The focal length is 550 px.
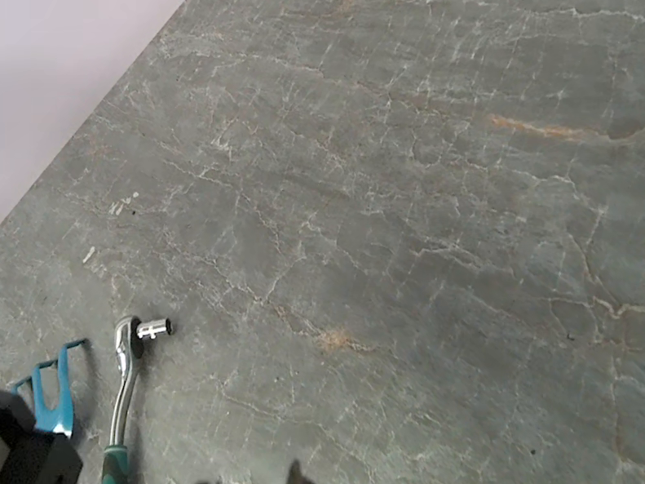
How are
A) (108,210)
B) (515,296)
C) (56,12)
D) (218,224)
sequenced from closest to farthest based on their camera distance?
(515,296)
(218,224)
(108,210)
(56,12)

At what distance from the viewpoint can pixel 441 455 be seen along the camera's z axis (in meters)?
0.306

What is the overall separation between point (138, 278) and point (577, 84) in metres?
0.349

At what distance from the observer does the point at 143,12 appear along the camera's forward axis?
0.615 meters

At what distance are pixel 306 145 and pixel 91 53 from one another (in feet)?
1.103

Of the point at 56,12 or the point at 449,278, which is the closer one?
the point at 449,278

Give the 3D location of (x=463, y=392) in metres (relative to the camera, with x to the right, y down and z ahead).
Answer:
(0.073, 0.074, 0.313)

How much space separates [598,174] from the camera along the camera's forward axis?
0.329 meters

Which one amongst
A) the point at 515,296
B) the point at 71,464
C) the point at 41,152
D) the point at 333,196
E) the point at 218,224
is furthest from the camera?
the point at 41,152

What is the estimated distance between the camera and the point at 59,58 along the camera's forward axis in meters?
0.579

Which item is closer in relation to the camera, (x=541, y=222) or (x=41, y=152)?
(x=541, y=222)

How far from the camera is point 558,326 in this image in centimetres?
30.7

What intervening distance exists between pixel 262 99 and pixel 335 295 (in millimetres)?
195

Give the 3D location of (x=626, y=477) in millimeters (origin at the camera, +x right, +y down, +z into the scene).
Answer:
(132, 96, 272)

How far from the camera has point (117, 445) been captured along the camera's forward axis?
1.233 ft

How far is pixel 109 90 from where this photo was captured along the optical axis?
636mm

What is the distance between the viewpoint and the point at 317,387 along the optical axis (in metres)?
0.349

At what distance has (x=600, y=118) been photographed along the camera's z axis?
1.118 ft

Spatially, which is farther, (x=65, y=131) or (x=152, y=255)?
(x=65, y=131)

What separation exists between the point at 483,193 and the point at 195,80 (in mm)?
313

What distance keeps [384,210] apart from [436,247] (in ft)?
0.149

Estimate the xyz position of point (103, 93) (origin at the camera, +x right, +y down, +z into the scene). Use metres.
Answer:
(-0.270, -0.172, 0.633)

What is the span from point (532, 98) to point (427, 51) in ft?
0.290
